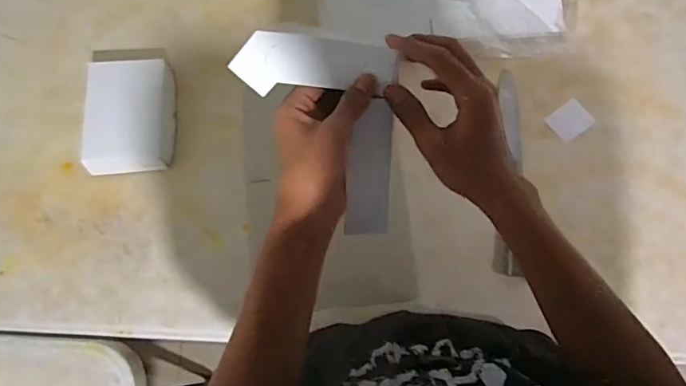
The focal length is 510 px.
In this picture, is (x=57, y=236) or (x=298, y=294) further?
(x=57, y=236)

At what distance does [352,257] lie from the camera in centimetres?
75.7

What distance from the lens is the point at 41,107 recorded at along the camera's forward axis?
0.807 meters

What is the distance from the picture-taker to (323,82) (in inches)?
16.91

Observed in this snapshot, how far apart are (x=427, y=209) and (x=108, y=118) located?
499 mm

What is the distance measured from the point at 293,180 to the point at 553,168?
0.496 meters

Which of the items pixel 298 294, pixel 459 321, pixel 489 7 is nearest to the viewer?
pixel 298 294

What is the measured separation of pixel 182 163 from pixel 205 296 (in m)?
0.204

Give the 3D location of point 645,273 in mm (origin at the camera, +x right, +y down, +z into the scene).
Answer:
(421, 113, 719)

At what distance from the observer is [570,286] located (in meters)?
0.417

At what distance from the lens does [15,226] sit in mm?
766

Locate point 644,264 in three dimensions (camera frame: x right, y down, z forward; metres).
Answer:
(0.424, 0.100, 0.725)

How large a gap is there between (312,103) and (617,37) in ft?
1.978

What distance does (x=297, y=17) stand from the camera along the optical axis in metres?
0.825

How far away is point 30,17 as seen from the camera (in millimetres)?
824

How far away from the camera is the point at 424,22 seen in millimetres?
787

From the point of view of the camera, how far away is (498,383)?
0.380 meters

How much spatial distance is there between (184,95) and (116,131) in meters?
0.120

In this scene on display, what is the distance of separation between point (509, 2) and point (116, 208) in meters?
0.667

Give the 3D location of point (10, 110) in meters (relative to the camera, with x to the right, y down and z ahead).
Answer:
(-0.522, -0.130, 0.798)

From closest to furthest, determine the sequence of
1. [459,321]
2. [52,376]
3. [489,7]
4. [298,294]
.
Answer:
[298,294], [459,321], [52,376], [489,7]

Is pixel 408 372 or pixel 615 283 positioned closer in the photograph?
pixel 408 372

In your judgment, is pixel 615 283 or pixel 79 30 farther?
pixel 79 30
